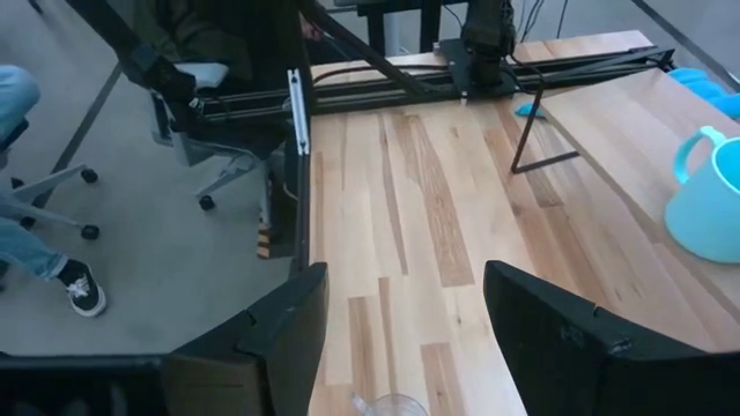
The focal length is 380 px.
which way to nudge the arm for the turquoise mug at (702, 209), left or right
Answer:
Right, I think.
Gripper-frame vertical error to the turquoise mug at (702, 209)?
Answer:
The gripper should go 6.0 cm down.
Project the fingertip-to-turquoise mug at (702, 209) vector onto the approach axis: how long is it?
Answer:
Around 21.2 cm forward.
